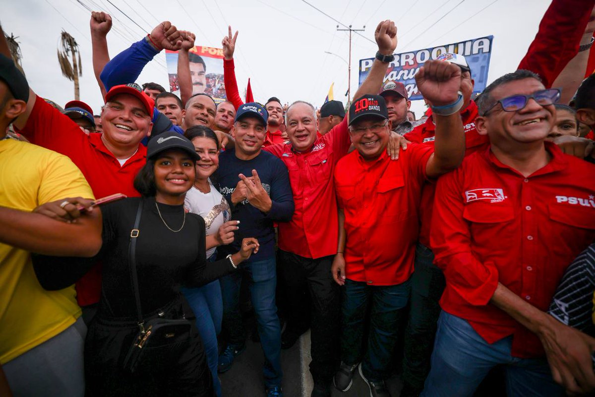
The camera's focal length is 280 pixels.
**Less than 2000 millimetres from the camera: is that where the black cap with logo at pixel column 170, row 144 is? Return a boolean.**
True

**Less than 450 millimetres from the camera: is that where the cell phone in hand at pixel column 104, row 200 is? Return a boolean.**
False

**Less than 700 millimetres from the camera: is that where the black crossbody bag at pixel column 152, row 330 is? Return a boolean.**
False

